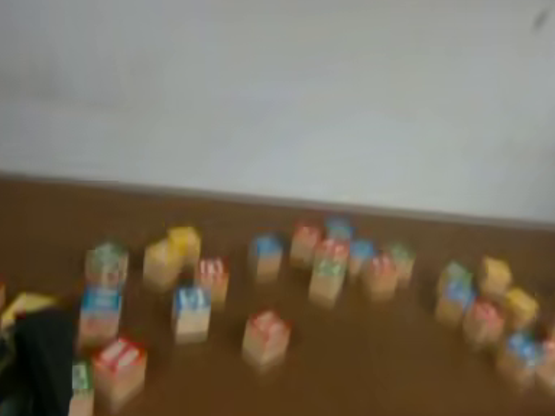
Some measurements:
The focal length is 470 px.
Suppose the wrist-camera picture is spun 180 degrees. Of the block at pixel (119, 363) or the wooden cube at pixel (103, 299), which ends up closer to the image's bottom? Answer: The wooden cube
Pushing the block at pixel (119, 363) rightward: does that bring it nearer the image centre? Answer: Yes
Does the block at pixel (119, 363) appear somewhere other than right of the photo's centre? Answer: Yes
